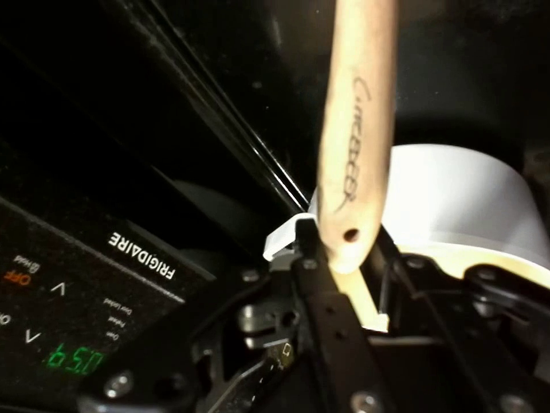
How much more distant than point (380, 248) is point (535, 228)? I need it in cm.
20.0
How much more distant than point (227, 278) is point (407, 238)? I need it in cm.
19.6
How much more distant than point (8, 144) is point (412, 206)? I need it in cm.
12.6
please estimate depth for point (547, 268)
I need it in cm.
32.0
